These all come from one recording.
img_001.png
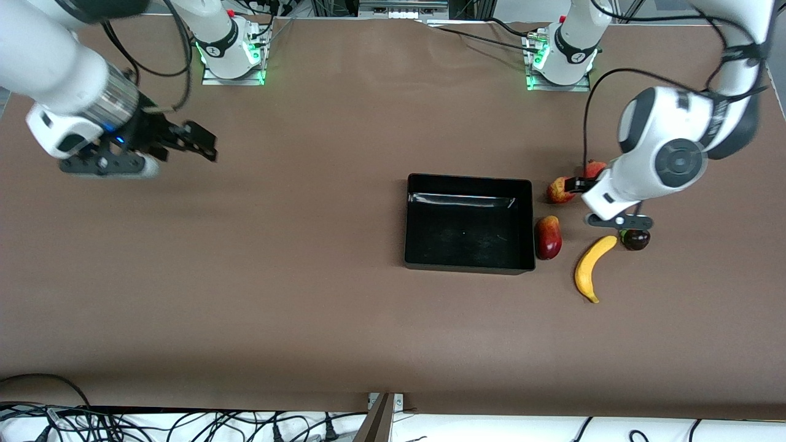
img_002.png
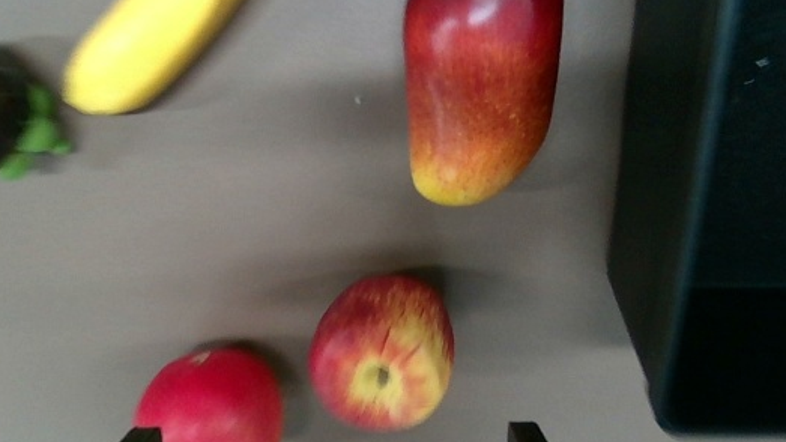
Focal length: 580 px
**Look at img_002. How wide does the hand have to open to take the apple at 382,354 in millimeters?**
69 mm

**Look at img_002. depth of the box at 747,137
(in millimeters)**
272 mm

